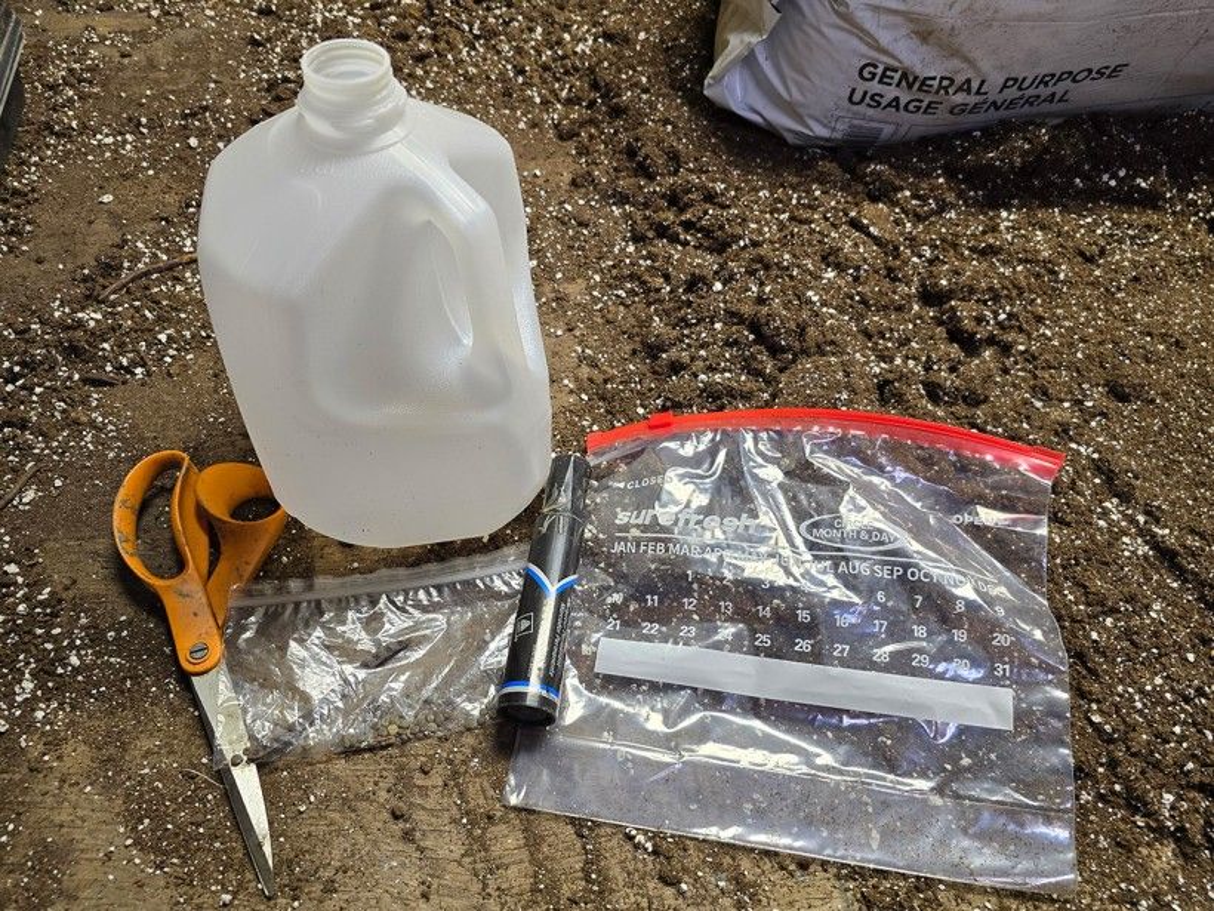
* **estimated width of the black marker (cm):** 2.2
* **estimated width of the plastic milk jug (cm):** 14.1
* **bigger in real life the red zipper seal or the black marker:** red zipper seal
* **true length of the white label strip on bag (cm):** 19.6
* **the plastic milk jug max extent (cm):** 22.7
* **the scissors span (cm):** 21.8
